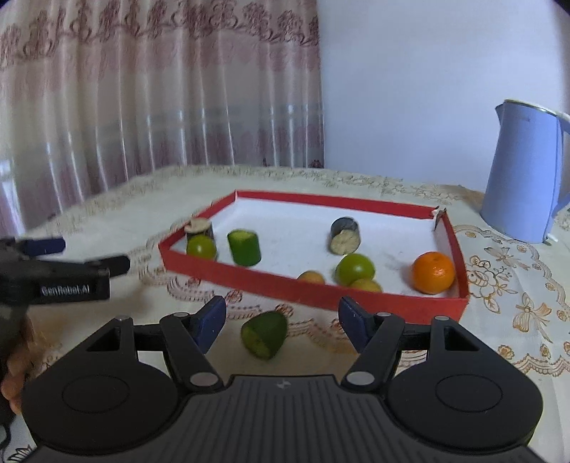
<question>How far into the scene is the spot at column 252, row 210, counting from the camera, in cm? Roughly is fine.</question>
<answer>42 cm.</answer>
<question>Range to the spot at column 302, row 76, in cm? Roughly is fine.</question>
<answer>116 cm.</answer>
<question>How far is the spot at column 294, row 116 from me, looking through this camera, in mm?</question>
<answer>1230 mm.</answer>
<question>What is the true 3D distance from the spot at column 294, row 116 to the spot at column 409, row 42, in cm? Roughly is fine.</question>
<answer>67 cm.</answer>
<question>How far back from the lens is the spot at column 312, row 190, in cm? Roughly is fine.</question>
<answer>52 cm.</answer>
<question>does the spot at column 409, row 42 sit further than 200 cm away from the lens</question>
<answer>No.</answer>
